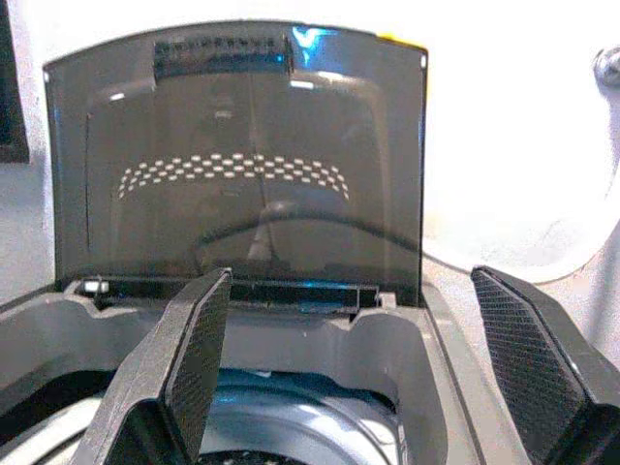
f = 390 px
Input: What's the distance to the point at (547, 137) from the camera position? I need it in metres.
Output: 0.549 m
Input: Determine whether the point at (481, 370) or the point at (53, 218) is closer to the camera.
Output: The point at (481, 370)
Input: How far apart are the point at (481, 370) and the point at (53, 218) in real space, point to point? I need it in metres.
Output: 0.481 m
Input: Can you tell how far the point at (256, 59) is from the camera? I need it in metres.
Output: 0.424 m
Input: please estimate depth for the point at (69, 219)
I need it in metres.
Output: 0.464 m
